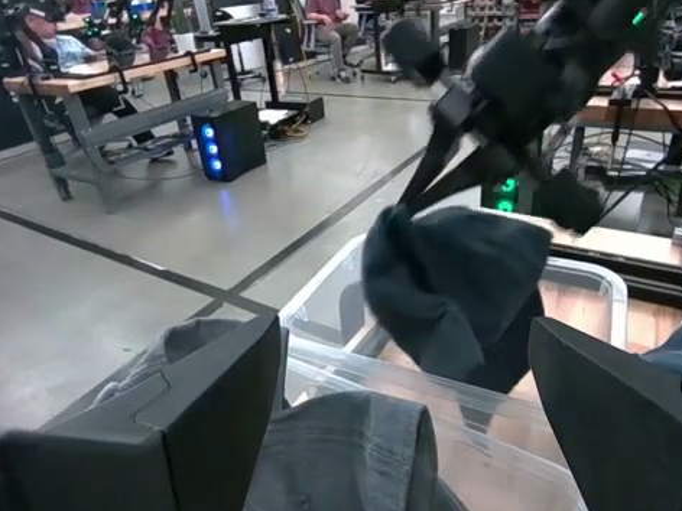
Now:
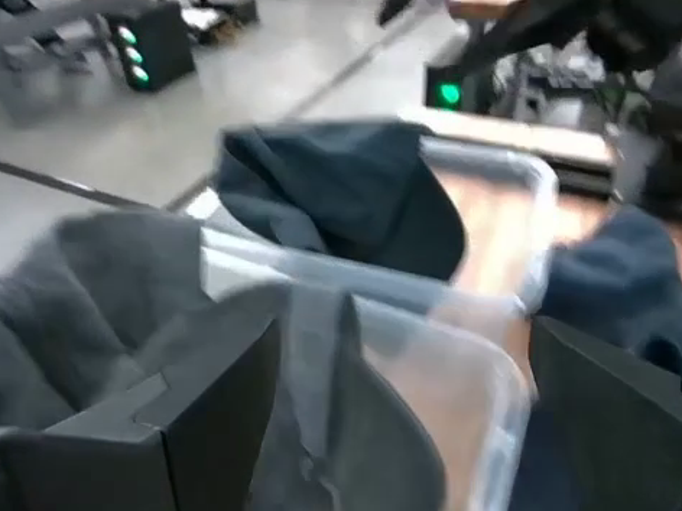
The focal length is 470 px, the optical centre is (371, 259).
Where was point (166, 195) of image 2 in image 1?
[234, 278]
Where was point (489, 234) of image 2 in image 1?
hidden
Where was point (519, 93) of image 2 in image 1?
[576, 185]
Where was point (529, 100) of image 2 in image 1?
[587, 192]
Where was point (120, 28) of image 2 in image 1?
[204, 127]
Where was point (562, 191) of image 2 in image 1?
[632, 297]
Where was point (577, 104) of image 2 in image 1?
[639, 196]
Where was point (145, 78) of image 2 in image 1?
[221, 170]
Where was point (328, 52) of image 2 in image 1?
[388, 146]
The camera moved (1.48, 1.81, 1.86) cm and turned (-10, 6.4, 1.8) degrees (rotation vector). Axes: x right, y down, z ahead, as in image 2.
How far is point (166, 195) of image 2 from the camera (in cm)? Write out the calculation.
Same point in image 1: (234, 278)
Lens distortion: small
With the camera's turn undone = (234, 278) rotated by (10, -6.4, -1.8) degrees = (173, 200)
Disparity in x = 173 − 166 = 7 px, too small to triangulate
Depth by eye ≈ 222.6 cm
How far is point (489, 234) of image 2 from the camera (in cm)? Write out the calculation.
Same point in image 1: hidden, so can't triangulate
Depth by eye ≈ 57.3 cm
